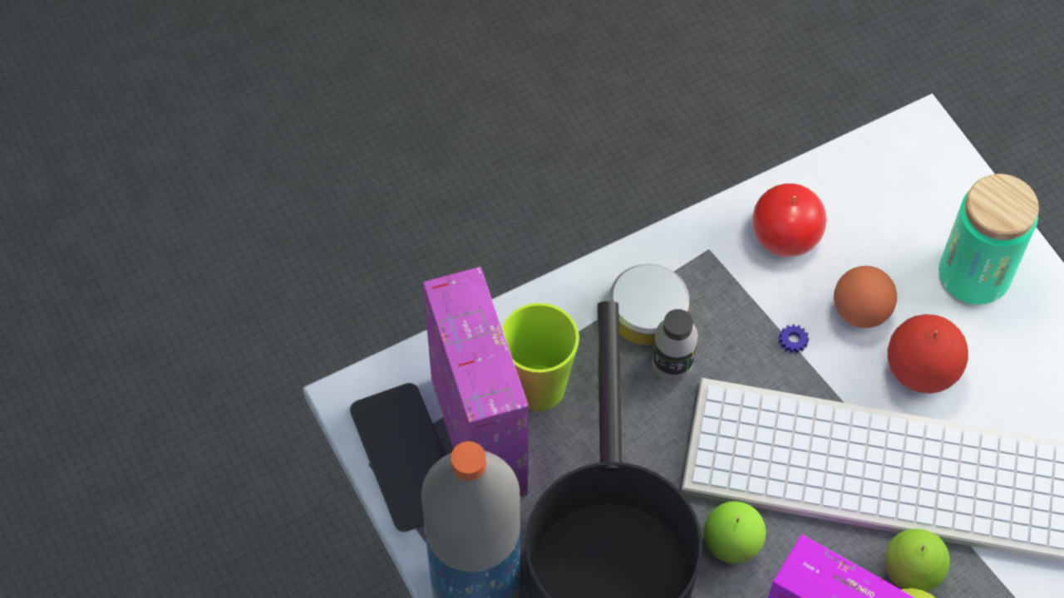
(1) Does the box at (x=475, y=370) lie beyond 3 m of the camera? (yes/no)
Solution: no
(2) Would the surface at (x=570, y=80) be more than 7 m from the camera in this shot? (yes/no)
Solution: no
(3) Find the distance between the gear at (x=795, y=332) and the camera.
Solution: about 2.11 m
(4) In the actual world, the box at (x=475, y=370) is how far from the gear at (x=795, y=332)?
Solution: about 0.42 m
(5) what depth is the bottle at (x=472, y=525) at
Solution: about 1.74 m
